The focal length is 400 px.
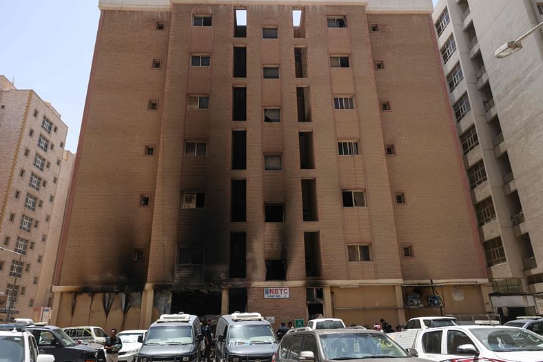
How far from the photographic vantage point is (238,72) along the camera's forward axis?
34554mm

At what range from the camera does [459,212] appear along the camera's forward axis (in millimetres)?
29471

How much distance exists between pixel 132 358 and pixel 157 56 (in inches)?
989

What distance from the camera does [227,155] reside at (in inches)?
1156

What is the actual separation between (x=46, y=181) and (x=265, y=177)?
1836 inches

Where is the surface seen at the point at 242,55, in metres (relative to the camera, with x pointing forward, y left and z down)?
(35.09, 2.60, -11.13)

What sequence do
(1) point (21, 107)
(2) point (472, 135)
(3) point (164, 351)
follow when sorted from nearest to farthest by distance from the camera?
(3) point (164, 351), (2) point (472, 135), (1) point (21, 107)

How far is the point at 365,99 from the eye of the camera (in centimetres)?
3155

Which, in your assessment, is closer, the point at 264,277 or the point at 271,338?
the point at 271,338

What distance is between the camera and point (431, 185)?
99.1 feet

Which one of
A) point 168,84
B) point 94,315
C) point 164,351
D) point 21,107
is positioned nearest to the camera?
point 164,351

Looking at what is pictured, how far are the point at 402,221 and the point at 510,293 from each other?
10542mm

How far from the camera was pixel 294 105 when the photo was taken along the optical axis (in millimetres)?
31086

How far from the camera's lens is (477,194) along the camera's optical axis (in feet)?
128

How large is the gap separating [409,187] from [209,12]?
73.0ft

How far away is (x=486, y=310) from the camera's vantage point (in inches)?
1059

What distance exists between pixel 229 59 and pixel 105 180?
1362 centimetres

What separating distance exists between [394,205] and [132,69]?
78.2 feet

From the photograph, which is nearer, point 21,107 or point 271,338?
point 271,338

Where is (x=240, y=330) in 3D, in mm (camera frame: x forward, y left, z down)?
(14586, 1133, 5525)

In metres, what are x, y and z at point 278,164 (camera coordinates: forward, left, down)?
(29.92, -0.50, -1.25)

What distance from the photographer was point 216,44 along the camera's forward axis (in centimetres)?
3284

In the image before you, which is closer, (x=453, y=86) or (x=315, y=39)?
(x=315, y=39)
